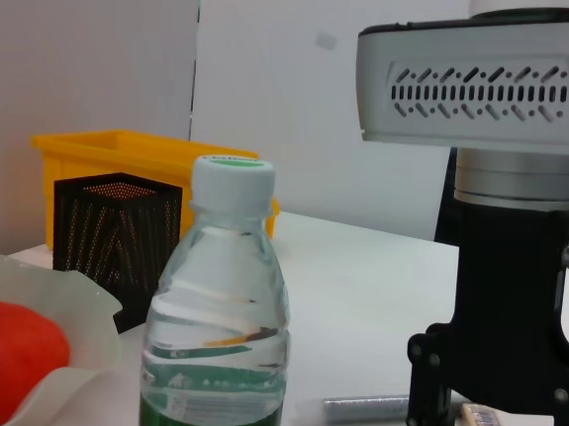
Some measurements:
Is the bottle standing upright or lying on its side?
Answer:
Standing upright
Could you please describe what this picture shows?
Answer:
The picture shows a white tabletop holding a transparent bottle, a black mesh container, a yellow bin and a red object in a pale, translucent wrapping or container, with a black and white mechanical device on the right.
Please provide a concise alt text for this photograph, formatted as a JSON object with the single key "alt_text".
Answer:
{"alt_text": "A clear plastic bottle on a white table, with a black mesh holder and a yellow bin behind it and robotic equipment to the right."}
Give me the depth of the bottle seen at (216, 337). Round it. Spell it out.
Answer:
twenty-two centimetres
